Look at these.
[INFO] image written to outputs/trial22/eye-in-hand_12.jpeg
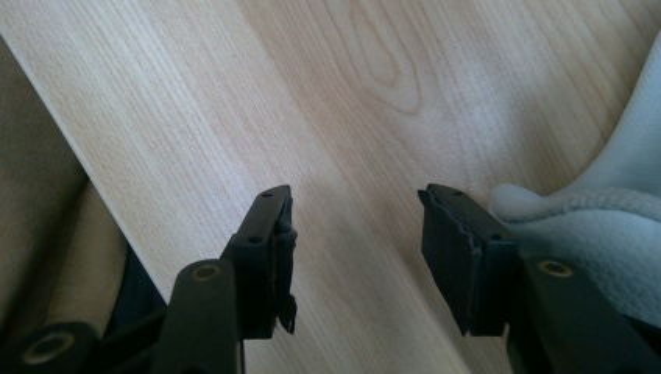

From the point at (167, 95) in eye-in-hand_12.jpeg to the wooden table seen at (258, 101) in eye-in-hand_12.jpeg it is 3.4 cm.
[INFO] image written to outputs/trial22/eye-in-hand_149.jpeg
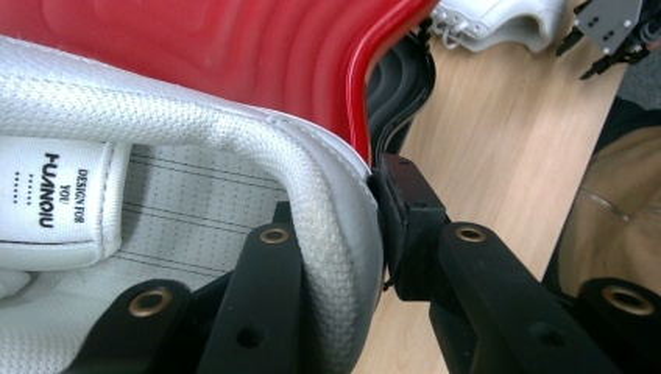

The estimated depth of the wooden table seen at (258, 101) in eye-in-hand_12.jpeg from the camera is 12.6 cm.
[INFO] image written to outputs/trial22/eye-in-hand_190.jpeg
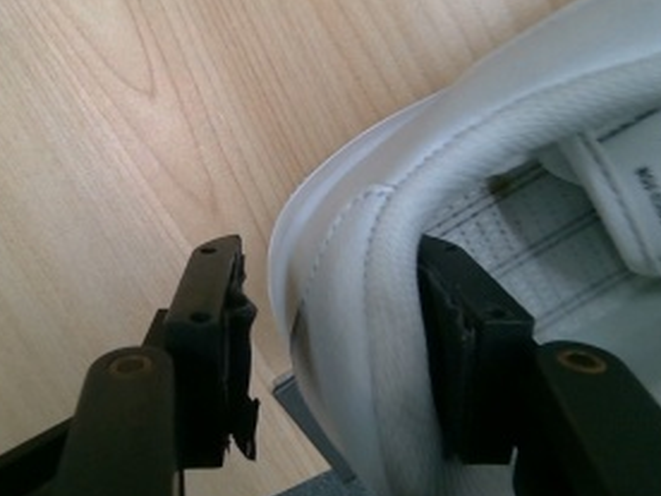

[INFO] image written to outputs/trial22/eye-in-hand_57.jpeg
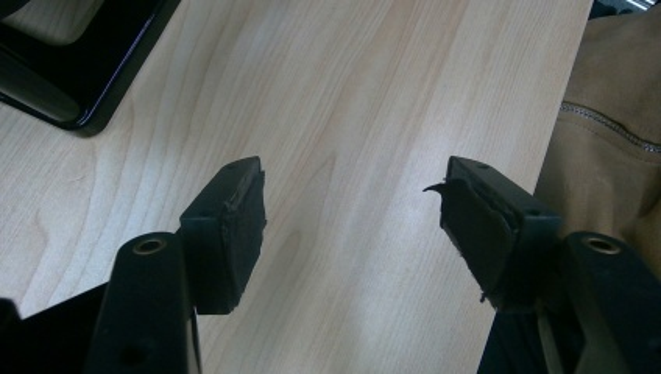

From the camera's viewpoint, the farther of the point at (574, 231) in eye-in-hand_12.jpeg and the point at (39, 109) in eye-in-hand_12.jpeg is the point at (39, 109) in eye-in-hand_12.jpeg.
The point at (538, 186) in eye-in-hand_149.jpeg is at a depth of 48.3 cm.
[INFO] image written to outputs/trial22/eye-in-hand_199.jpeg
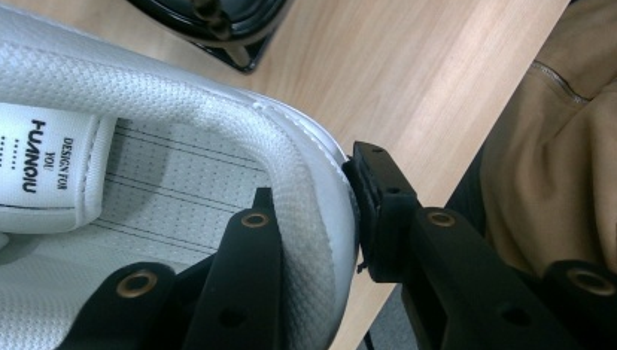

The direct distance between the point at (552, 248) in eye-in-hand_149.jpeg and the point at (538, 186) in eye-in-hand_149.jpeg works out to 8.9 cm.
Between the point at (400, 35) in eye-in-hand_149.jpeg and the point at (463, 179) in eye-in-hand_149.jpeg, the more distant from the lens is the point at (463, 179) in eye-in-hand_149.jpeg.
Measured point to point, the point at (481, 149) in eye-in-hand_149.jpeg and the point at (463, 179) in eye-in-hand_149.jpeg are 5.1 cm apart.
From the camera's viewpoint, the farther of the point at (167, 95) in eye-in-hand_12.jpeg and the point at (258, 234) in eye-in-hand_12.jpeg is the point at (167, 95) in eye-in-hand_12.jpeg.
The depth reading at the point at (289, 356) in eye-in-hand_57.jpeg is 18.4 cm.
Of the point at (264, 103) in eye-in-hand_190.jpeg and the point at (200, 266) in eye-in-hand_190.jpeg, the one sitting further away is the point at (264, 103) in eye-in-hand_190.jpeg.
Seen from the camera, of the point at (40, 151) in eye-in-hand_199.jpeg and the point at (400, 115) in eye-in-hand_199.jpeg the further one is the point at (400, 115) in eye-in-hand_199.jpeg.
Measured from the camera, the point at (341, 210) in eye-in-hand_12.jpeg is 12.7 cm away.
